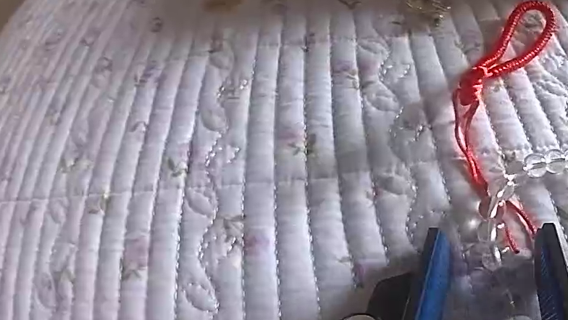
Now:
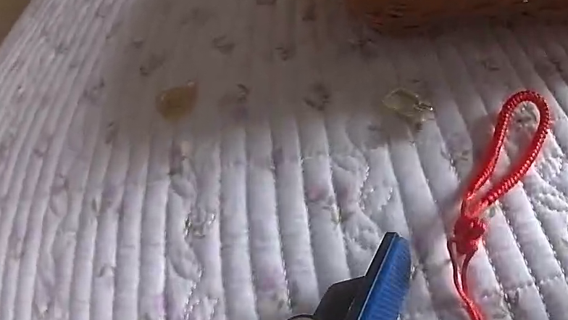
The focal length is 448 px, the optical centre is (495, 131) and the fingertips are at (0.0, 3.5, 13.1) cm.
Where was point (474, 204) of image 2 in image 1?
[479, 73]
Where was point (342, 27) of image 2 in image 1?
out of view
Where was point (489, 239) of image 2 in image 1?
[491, 109]
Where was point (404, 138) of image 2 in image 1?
[423, 31]
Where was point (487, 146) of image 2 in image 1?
[496, 41]
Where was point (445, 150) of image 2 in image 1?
[458, 42]
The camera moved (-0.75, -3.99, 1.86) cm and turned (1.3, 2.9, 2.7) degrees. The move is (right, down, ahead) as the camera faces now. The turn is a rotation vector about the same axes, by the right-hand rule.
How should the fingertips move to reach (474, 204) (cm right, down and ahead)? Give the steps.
In image 1: (479, 73)
Lens distortion: small
Without the rotation = (479, 73) rotated by (-1.3, -2.9, -2.7) degrees = (454, 84)
Parallax in y = 84 − 204 = -120 px
Pixels from centre = 84 − 131 = -47 px
Depth = (focal length × move down − pixels from centre × move ahead) ÷ parallax = (448 × (-3.99) − (-47) × 1.86) ÷ (-120) = (-1787.52 − (-87.42)) ÷ (-120) = -1700.1 ÷ (-120) = 14.2 cm
Right of the camera = (x − centre x) × depth ÷ focal length = (474 − 495) × 14.2 ÷ 448 = -0.7 cm
Down from the camera = (y − centre y) × depth ÷ focal length = (204 − 131) × 14.2 ÷ 448 = 2.3 cm
From the fingertips = (right, down, depth) − fingertips = (-0.7, 2.3, 14.2) − (0.0, 3.5, 13.1) = (-0.7, -1.2, 1.1) cm
Between the fingers? maybe
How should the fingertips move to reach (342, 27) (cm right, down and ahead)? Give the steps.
In image 1: out of view, so can't triangulate
Estimated depth ≈ 20.5 cm
Right of the camera ≈ -7.4 cm
Down from the camera ≈ -5.0 cm
From the fingertips = (right, down, depth) − fingertips = (-7.4, -5.0, 20.5) − (0.0, 3.5, 13.1) = (-7.4, -8.5, 7.4) cm
Between the fingers? no
